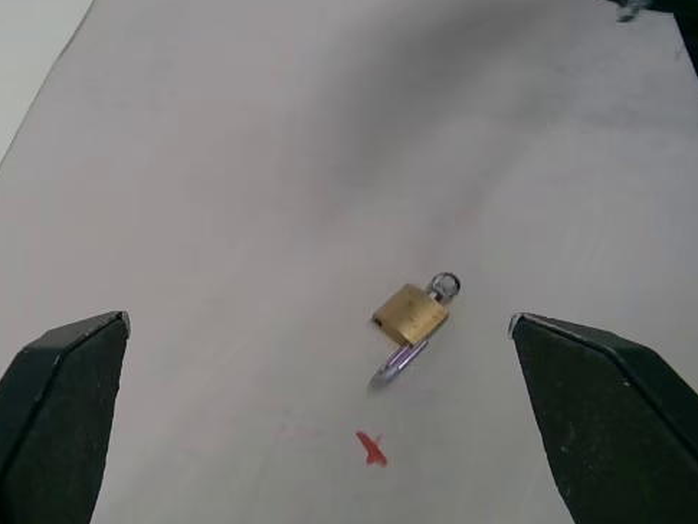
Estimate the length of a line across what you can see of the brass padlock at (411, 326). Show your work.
Actual span ≈ 2.4 cm
Edges: (387, 302), (428, 342)
Span in pixels = √((428 − 387)² + (342 − 302)²) = 57 px
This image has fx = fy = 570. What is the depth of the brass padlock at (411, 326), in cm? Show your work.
Depth = focal length × actual span ÷ span in pixels = 570 × 2.4 ÷ 57 = 24.0 cm
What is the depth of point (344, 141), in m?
0.301
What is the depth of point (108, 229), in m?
0.286
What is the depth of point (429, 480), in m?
0.205
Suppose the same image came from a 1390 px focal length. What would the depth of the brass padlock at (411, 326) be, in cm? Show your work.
Depth = focal length × actual span ÷ span in pixels = 1390 × 2.4 ÷ 57 = 58.5 cm
